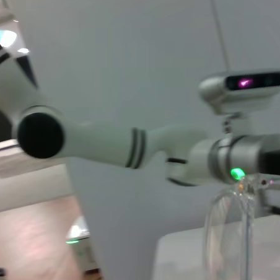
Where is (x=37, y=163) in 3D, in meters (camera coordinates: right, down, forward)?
(-1.555, 0.362, 5.659)

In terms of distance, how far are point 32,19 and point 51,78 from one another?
12.0cm

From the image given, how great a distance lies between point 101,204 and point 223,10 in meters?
0.470

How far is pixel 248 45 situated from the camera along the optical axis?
0.712 m

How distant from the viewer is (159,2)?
71.1cm

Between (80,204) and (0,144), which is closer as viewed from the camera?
(80,204)

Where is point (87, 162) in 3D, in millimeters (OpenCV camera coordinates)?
(-114, 48, 810)

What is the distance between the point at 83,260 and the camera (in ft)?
7.411

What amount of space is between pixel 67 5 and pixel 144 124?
279mm

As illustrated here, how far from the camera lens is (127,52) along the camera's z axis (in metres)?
0.739

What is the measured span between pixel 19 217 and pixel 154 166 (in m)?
3.173

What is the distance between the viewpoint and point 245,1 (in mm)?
696

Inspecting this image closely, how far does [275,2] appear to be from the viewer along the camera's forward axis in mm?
691

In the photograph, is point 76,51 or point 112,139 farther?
point 76,51

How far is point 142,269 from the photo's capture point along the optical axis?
2.821ft

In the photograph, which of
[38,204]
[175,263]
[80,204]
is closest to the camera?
[175,263]

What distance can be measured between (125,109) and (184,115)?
0.120 meters

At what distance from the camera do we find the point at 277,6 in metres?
0.692

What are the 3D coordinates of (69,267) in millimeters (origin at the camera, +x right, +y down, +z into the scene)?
(-453, 824, 2424)

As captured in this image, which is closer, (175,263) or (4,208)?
(175,263)

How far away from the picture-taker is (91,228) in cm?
85.5

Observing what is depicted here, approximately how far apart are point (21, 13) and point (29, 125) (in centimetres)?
40.2

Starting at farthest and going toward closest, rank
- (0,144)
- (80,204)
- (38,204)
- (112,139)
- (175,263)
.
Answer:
(0,144) > (38,204) > (80,204) > (175,263) > (112,139)
